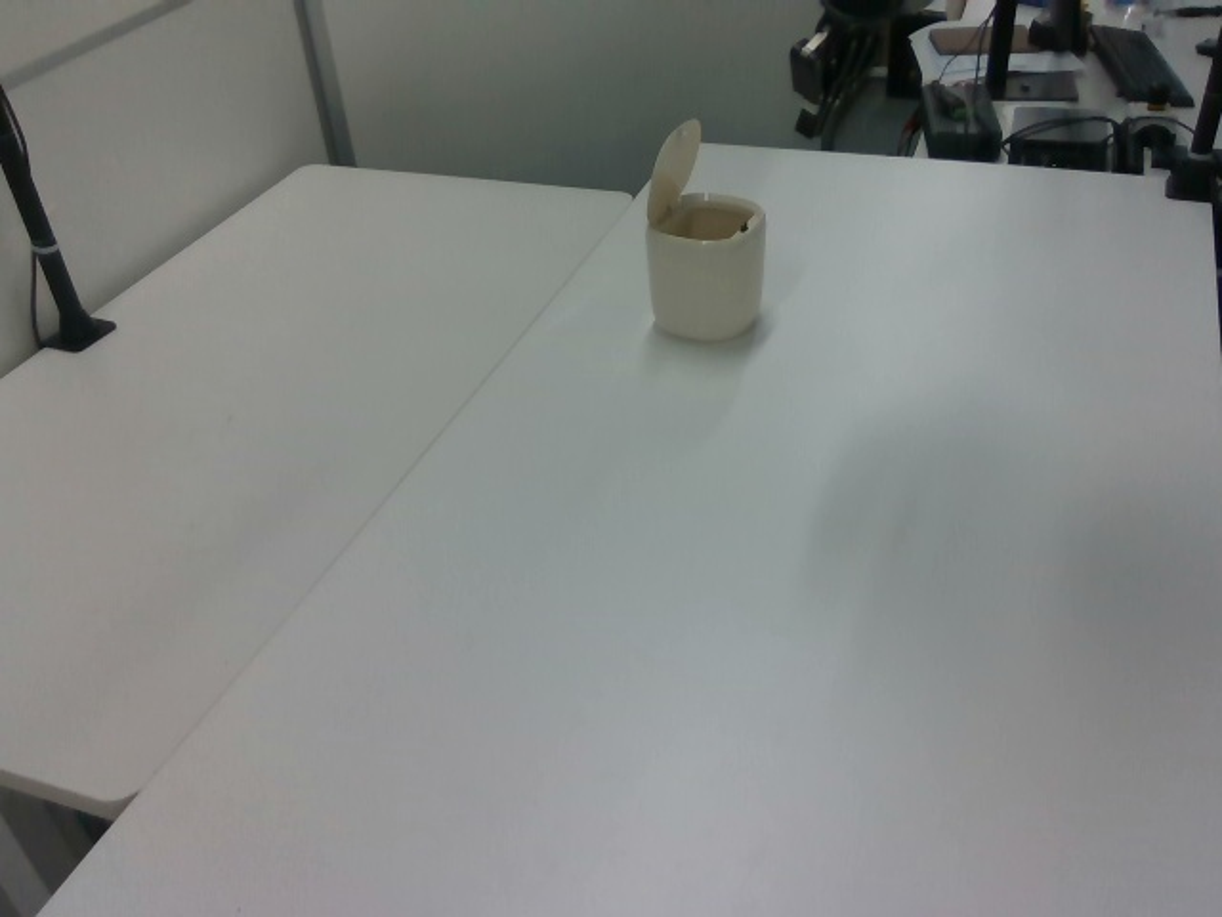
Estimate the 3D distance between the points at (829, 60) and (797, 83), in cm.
3.5
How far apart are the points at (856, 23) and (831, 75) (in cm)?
4.8
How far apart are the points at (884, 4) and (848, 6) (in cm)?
3.1
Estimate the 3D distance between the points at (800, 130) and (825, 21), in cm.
11.2
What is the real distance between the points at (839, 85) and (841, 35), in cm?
6.6
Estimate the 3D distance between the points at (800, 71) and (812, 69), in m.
0.02
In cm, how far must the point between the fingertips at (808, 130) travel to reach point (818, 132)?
0.9
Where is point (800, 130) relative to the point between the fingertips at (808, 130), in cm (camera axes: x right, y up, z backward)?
-1.0, -0.4, 1.4
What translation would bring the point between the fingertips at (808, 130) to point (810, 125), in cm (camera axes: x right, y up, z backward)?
-0.2, 0.0, 2.1
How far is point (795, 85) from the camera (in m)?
1.06
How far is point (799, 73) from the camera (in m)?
1.04
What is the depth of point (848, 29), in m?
1.02
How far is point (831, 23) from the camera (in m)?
1.01
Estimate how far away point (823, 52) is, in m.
1.04
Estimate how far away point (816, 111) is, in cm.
108.7
